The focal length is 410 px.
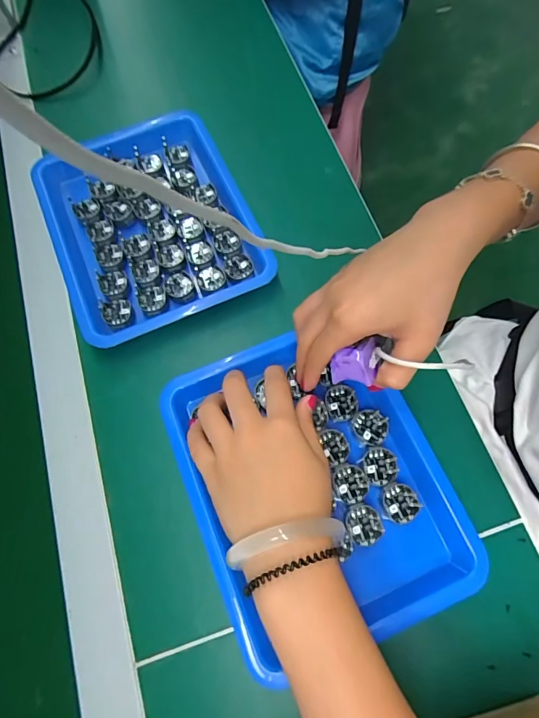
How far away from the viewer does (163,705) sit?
0.273 m

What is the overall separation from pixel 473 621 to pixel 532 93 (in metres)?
1.801

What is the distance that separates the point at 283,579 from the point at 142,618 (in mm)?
150

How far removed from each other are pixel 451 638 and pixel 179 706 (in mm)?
192

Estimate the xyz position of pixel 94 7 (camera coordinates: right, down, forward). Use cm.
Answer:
(-21.5, -43.3, 49.8)

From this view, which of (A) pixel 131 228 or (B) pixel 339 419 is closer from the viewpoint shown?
(B) pixel 339 419

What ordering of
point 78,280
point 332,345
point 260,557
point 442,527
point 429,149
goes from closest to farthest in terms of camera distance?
point 260,557
point 332,345
point 442,527
point 78,280
point 429,149

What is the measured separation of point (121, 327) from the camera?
1.132 feet

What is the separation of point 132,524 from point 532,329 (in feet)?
1.153

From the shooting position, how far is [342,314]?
248mm

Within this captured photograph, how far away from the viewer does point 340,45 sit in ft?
2.246

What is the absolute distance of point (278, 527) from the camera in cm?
21.4

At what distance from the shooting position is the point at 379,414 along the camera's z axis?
1.052 ft

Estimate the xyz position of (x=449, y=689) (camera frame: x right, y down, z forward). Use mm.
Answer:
(120, 220, 272)

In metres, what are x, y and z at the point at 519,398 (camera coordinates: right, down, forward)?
(0.186, 0.030, 0.303)

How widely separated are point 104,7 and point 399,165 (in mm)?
1046

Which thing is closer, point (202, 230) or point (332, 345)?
point (332, 345)

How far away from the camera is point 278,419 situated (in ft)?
0.837

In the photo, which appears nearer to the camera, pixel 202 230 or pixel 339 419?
pixel 339 419

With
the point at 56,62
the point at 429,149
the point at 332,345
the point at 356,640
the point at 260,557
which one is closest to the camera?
the point at 356,640

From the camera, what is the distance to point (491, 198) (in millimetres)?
252

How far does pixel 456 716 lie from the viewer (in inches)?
10.46

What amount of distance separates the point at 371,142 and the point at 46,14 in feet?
3.417
